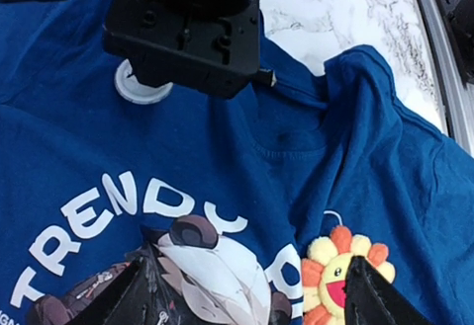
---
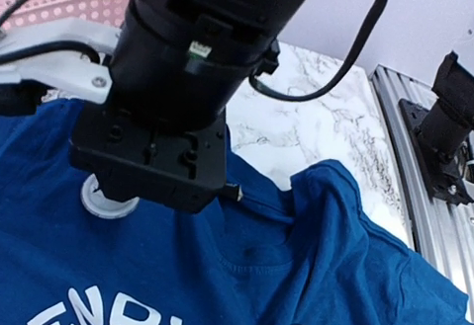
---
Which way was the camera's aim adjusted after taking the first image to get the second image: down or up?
up
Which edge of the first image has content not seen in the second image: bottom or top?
bottom
